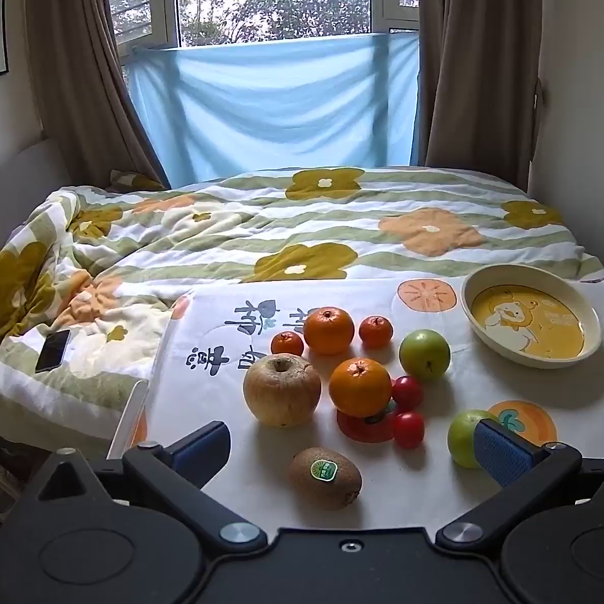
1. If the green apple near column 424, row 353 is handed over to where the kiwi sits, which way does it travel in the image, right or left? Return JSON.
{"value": "left"}
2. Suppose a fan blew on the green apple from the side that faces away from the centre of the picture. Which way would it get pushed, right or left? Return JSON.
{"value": "left"}
